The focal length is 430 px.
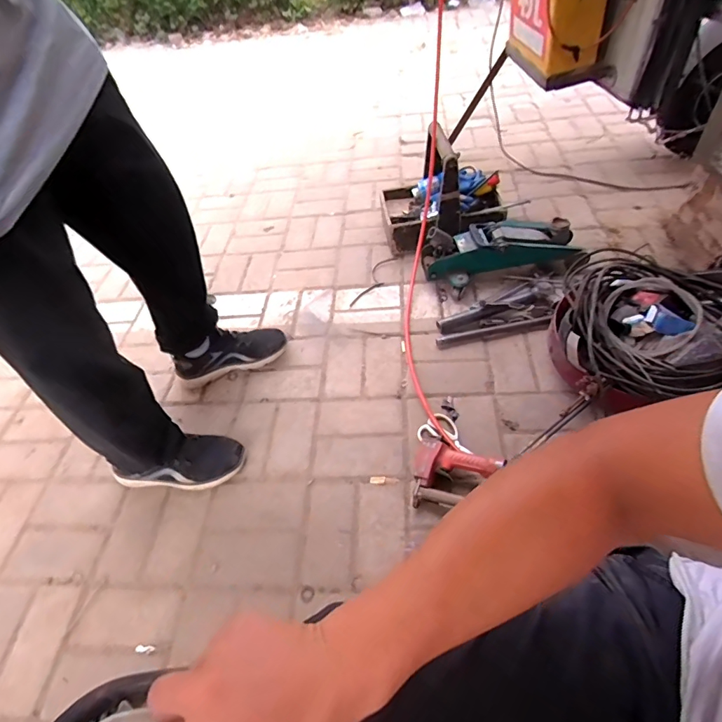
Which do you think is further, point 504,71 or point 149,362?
point 504,71

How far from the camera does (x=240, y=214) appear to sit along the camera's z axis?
63.14 inches

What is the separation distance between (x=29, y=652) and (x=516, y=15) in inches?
71.39

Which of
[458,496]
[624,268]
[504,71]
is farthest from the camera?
[504,71]

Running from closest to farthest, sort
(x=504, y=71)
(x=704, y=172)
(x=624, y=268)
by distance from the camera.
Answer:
(x=624, y=268), (x=704, y=172), (x=504, y=71)

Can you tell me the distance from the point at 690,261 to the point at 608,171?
0.47 metres

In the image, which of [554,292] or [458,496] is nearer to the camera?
[458,496]

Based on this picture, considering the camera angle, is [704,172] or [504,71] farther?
[504,71]

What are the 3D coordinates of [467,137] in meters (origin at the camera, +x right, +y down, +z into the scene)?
(0.415, -0.872, 1.697)

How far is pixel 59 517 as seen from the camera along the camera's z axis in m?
0.92

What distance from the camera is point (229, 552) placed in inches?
32.02

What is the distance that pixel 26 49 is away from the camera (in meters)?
0.49

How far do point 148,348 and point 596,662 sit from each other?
3.805ft

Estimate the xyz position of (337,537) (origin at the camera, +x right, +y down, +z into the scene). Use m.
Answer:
(-0.044, 0.329, 0.810)

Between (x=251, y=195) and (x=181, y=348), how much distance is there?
0.90 meters

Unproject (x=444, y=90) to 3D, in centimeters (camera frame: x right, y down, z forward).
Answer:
(39.0, -126.0, 202.2)

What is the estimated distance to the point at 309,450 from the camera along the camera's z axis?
925 millimetres

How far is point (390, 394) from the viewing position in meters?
1.01

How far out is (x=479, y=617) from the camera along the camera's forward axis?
26.2 centimetres

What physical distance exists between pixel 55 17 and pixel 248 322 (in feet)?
2.42

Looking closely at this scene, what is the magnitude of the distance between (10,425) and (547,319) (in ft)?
4.45

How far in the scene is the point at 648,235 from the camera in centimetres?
120.4

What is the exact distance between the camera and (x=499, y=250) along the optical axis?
1095 millimetres
